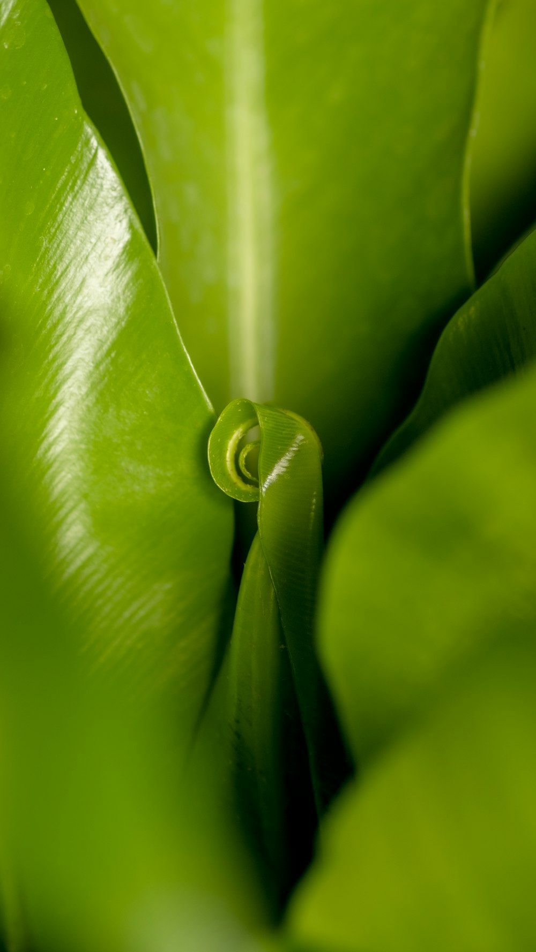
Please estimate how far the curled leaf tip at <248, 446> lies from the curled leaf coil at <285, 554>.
roughly 2.3 centimeters
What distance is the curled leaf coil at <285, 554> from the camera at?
roughly 18.7 centimeters
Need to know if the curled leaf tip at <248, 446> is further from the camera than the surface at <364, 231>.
no
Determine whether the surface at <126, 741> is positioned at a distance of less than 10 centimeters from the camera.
no
